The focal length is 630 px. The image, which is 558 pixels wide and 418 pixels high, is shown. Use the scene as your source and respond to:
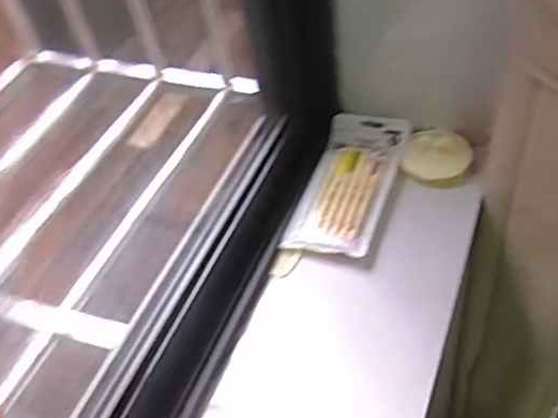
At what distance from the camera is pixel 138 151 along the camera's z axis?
89.4 cm

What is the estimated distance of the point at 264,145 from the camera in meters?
0.677

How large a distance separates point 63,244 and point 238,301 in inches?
11.29

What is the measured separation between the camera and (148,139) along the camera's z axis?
2.951 feet

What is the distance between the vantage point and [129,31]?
93.6cm

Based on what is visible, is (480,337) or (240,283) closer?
(240,283)

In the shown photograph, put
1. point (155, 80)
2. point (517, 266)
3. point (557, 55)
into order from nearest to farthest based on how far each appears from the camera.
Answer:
point (557, 55) → point (517, 266) → point (155, 80)

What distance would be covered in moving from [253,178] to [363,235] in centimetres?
12.8

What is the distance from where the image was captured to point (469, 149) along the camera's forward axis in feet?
2.246

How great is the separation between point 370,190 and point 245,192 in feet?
0.432

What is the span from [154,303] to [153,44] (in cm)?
48.3

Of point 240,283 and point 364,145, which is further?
point 364,145

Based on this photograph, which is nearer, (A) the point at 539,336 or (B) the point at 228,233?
(B) the point at 228,233

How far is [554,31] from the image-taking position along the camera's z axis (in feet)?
1.635

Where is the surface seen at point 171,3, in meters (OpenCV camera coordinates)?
(-0.139, -0.269, 0.860)

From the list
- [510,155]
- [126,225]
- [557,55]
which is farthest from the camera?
[126,225]

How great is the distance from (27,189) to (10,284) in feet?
0.665

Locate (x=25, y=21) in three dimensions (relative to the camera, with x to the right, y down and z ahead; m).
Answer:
(-0.383, -0.283, 1.012)

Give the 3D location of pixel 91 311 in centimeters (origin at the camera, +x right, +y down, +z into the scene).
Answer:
(-19.4, 10.7, 67.3)

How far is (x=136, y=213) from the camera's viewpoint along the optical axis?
75.0 cm

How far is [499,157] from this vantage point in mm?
622

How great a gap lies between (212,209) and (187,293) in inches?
4.05

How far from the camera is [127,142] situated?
2.995 feet
